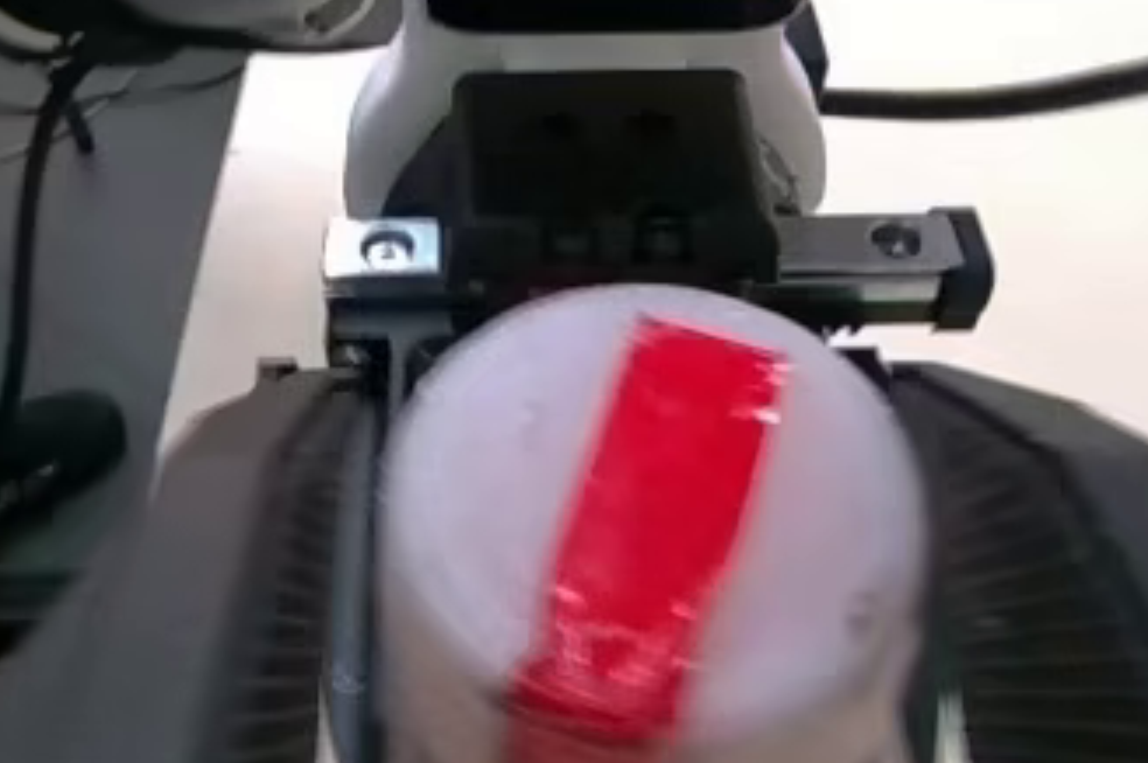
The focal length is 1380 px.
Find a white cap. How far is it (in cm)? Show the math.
Pixel: (806, 635)
Edge pixels: (383, 574), (922, 574)
Size in the image = 922 - 383 = 539 px
True size ≈ 3.3 cm
Depth = focal length × true size / size in the image = 1380 × 3.3 / 539 = 8.4 cm
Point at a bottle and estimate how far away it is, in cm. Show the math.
Pixel: (652, 544)
Edge pixels: (386, 705), (897, 705)
Size in the image = 897 - 386 = 511 px
True size ≈ 3.2 cm
Depth = focal length × true size / size in the image = 1380 × 3.2 / 511 = 8.6 cm
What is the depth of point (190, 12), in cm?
26.7
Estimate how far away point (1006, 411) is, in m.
0.089
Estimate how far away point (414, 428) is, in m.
0.092
